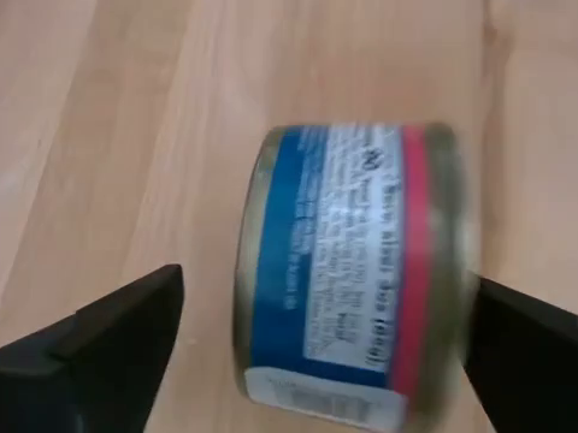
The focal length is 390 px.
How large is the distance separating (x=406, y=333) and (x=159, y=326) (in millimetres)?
54

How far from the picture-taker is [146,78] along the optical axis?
17.9 centimetres

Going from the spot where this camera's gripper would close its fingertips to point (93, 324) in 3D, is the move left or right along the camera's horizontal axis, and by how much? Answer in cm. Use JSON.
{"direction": "left", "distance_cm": 4.1}

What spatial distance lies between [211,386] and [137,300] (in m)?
0.079

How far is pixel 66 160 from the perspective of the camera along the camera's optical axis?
0.168 metres

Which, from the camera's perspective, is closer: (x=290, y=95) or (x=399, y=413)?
(x=399, y=413)

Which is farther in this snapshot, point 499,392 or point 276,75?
point 276,75

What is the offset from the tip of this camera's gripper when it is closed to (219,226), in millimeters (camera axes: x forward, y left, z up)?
(51, 34, 16)

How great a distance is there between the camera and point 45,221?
0.526ft

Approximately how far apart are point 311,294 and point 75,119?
0.500 ft

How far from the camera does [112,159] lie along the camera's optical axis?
0.168 meters

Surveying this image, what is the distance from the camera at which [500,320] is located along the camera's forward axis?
0.082 metres

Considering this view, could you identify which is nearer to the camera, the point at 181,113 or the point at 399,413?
the point at 399,413

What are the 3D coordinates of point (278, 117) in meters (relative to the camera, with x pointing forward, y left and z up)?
(0.174, 0.005, 0.044)

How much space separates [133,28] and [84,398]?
7.12 inches

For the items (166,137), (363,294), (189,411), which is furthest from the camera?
(166,137)

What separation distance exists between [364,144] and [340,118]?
92 millimetres

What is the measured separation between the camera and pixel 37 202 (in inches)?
6.40

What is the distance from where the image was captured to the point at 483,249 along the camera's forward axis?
0.522 feet

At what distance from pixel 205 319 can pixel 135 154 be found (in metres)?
0.078

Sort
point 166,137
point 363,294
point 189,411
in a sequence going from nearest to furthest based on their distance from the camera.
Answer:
point 363,294 < point 189,411 < point 166,137

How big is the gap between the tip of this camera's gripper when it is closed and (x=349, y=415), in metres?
0.036

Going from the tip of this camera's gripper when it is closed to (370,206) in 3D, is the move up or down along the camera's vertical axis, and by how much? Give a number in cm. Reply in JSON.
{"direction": "up", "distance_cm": 2.2}

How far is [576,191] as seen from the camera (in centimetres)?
16.6

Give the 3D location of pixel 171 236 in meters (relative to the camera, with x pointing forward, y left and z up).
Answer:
(0.159, 0.049, -0.008)

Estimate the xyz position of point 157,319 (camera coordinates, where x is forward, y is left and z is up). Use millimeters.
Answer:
(86, 30, -23)

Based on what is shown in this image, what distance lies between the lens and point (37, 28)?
0.187 meters
